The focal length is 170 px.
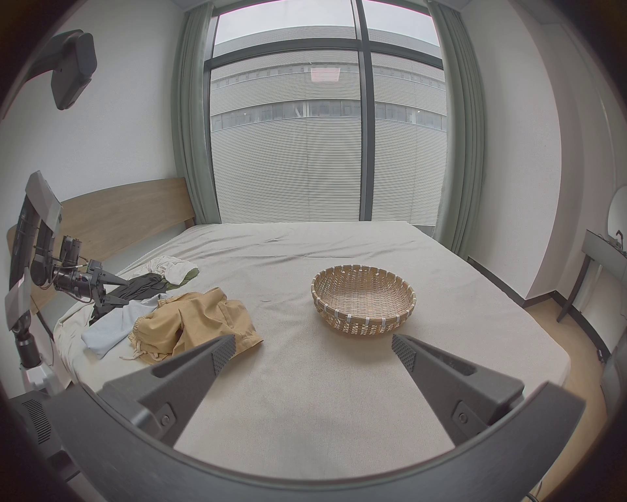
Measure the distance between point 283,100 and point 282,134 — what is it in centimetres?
30.5

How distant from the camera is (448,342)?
1.026 ft

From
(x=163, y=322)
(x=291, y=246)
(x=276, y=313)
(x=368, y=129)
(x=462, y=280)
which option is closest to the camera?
(x=163, y=322)

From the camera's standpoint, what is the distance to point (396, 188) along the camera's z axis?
1.268 m

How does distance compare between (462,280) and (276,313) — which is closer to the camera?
(276,313)

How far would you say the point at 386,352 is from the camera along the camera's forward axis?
32.2 centimetres

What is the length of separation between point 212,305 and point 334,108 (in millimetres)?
1574

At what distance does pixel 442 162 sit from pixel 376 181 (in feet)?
2.070

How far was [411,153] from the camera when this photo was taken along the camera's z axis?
1.138 m

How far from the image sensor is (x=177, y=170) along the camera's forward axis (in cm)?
122.3

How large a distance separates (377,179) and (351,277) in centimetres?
104.4

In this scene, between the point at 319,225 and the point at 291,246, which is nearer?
the point at 291,246

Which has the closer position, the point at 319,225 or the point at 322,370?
the point at 322,370

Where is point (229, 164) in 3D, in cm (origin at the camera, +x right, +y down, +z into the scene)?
(-75.6, -79.3, 133.9)

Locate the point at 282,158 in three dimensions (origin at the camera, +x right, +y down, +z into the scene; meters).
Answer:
(-0.257, -0.790, 1.315)

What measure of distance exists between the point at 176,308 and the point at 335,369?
41.2 cm

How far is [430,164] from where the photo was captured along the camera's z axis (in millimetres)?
1147

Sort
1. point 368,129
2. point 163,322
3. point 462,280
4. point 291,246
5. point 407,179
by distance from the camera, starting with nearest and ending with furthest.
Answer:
point 163,322
point 462,280
point 291,246
point 368,129
point 407,179

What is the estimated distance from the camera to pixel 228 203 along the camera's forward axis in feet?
4.829

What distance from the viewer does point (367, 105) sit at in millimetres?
1017

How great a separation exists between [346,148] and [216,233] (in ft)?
4.054

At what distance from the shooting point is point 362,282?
551mm

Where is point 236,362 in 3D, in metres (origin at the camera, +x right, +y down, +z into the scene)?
(-0.171, 0.245, 0.317)
